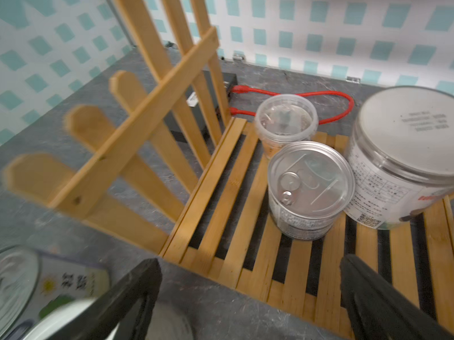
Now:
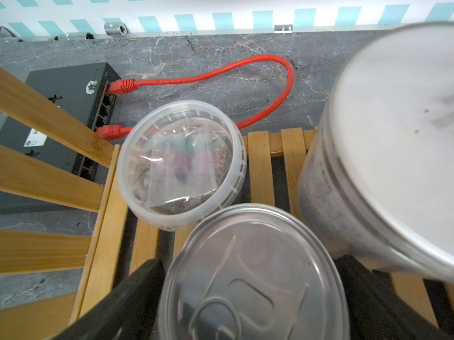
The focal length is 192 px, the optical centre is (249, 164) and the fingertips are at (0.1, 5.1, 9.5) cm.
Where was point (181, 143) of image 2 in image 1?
[285, 113]
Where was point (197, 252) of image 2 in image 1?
[285, 155]
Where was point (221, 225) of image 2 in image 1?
[298, 148]
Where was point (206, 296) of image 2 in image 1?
[286, 171]
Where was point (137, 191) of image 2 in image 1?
[262, 125]
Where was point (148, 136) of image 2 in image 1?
[269, 107]
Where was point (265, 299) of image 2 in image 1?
[315, 179]
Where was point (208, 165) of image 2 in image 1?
[298, 125]
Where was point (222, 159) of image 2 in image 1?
[304, 125]
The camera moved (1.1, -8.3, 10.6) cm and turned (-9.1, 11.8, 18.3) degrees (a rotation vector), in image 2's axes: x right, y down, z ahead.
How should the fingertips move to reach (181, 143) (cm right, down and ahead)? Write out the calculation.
Match in image 1: (285, 113)
Lens distortion: small, but non-square pixels can throw off triangulation
Depth by eye ≈ 11.5 cm
Right of the camera = (x - centre x) · depth / focal length = (181 - 249) · 11.5 / 192 = -4.1 cm
Down from the camera = (y - centre y) · depth / focal length = (143 - 164) · 11.5 / 192 = -1.3 cm
Offset = (right, down, depth) - fingertips = (-4.1, -1.3, 11.5) - (0.1, 5.1, 9.5) = (-4.2, -6.4, 2.0) cm
Is that point where the fingertips would close? no
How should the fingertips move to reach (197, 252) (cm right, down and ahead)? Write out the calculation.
Match in image 1: (285, 155)
Lens distortion: small
Without the rotation = (285, 155) rotated by (9.1, -11.8, -18.3) degrees = (236, 120)
Parallax in y = 120 - 252 = -132 px
Pixels from centre = 120 - 164 = -44 px
Depth = (focal length · move down - pixels from centre · move ahead) / parallax = (192 · (-8.3) - (-44) · 10.6) / (-132) = (-1593.6 - (-466.4)) / (-132) = -1127.2 / (-132) = 8.5 cm
Right of the camera ≈ -2.3 cm
Down from the camera ≈ 3.6 cm
Offset = (right, down, depth) - fingertips = (-2.3, 3.6, 8.5) - (0.1, 5.1, 9.5) = (-2.4, -1.5, -1.0) cm
Is that point where the fingertips would close? maybe
